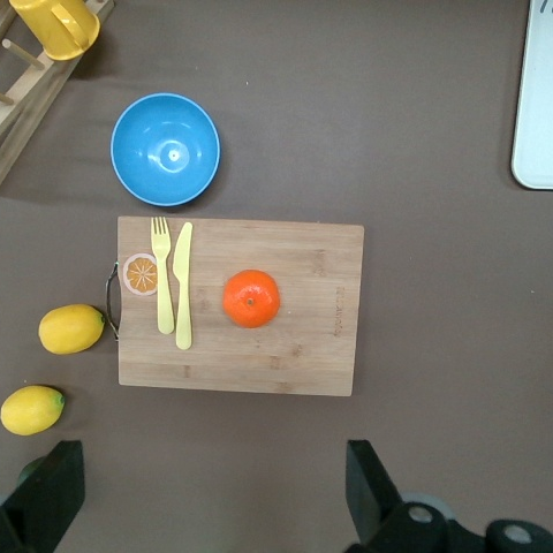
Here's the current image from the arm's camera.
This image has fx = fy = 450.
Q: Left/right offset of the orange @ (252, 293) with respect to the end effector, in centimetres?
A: Estimate: 2.0cm right.
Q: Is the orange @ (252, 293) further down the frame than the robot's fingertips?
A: No.
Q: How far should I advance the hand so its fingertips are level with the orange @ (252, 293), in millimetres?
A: 389mm more.
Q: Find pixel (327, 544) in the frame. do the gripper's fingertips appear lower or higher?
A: In the frame, the gripper's fingertips appear higher than pixel (327, 544).
